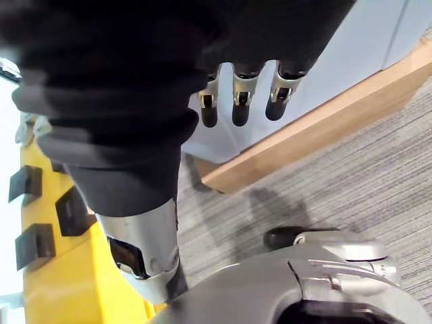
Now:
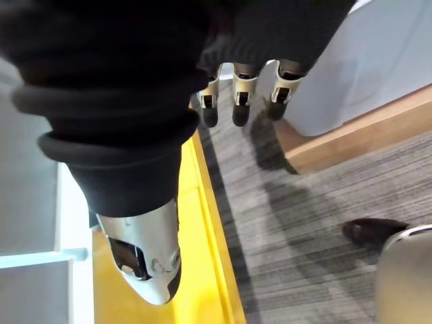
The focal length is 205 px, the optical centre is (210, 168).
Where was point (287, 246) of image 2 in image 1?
[221, 260]
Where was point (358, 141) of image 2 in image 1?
[260, 163]
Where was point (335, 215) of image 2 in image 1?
[257, 227]
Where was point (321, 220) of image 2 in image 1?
[246, 232]
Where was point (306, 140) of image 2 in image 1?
[216, 167]
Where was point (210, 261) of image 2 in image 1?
hidden
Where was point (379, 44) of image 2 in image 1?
[221, 104]
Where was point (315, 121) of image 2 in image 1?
[212, 154]
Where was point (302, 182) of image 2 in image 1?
[229, 200]
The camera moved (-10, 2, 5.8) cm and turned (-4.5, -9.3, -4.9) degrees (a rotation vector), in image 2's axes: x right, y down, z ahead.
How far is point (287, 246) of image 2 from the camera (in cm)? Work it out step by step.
Same point in image 1: (221, 260)
Lens distortion: small
Corrected for the turn = (221, 260) rotated by (4.5, 9.3, 4.9) degrees = (247, 245)
Shift in x = 247 - 287 = -40 px
Pixels from centre = 247 - 210 = 37 px
Depth = (focal length * move right - pixels from centre * move ahead) / shift = (205 * (-10) - 37 * 5.8) / (-40) = (-2050 - 214.6) / (-40) = -2264.6 / (-40) = 56.6 cm
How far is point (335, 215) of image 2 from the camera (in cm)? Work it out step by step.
Same point in image 1: (257, 227)
Lens distortion: small
Corrected for the turn = (257, 227) rotated by (4.5, 9.3, 4.9) degrees = (287, 218)
Shift in x = 287 - 335 = -48 px
Pixels from centre = 287 - 210 = 77 px
Depth = (focal length * move right - pixels from centre * move ahead) / shift = (205 * (-10) - 77 * 5.8) / (-48) = (-2050 - 446.6) / (-48) = -2496.6 / (-48) = 52.0 cm
